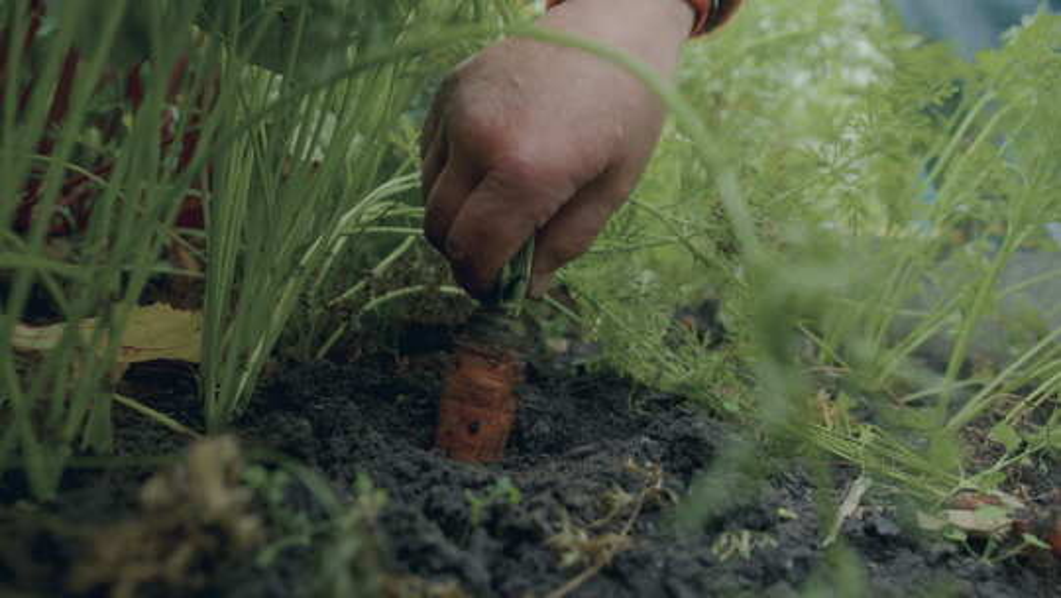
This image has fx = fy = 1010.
- What's the distance to the dry leaf near 136,337 from the camera position? In cm, please. Roughly is fine. Don't use digits.
- Forty-four centimetres.
- What's the distance from my viewpoint to the carrot? In cm, please. Roughly is fine. Don't use digits.
- Forty-two centimetres.
- the depth at pixel 468,229? In cm, please. Roughly is fine. Don't use digits.
- Forty centimetres.
- In this picture, how far from the camera is pixel 342,419? In cm, please. Roughly is fine. Don't use digits.
- Forty-two centimetres.
